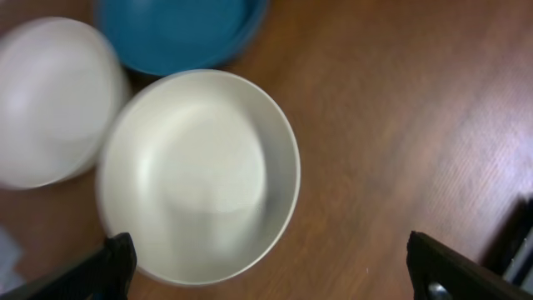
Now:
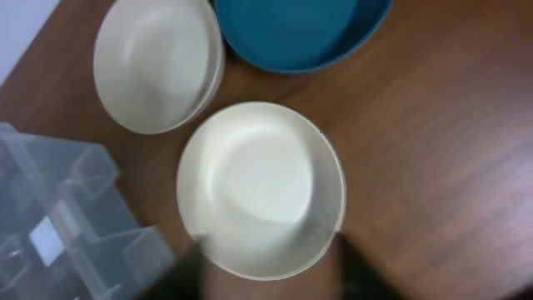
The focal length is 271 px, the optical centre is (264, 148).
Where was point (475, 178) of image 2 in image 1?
[407, 125]
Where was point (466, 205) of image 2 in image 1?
[410, 155]
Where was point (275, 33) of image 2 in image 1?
[174, 50]
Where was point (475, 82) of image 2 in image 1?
[371, 40]
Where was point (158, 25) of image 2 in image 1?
[50, 74]
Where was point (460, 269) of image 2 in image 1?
[433, 226]
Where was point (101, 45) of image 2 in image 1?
out of view
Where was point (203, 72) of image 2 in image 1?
[108, 108]
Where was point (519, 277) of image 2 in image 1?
[488, 211]
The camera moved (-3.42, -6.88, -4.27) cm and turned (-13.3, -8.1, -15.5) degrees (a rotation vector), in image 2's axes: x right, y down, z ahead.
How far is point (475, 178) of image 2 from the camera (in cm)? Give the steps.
Same point in image 1: (407, 125)
Lens distortion: small
Without the rotation = (407, 125) rotated by (13.3, 8.1, 15.5) degrees = (476, 105)
Parallax in y = 105 − 178 = -73 px
Pixels from centre = 105 − 148 = -43 px
Depth = (focal length × move down − pixels from centre × move ahead) / parallax = (271 × (-6.88) − (-43) × (-4.27)) / (-73) = (-1864.48 − 183.61) / (-73) = -2048.09 / (-73) = 28.1 cm
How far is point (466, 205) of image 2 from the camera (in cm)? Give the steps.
Same point in image 1: (410, 155)
Lens distortion: small
Without the rotation = (410, 155) rotated by (13.3, 8.1, 15.5) degrees = (465, 138)
Parallax in y = 138 − 205 = -67 px
Pixels from centre = 138 − 148 = -10 px
Depth = (focal length × move down − pixels from centre × move ahead) / parallax = (271 × (-6.88) − (-10) × (-4.27)) / (-67) = (-1864.48 − 42.7) / (-67) = -1907.18 / (-67) = 28.5 cm
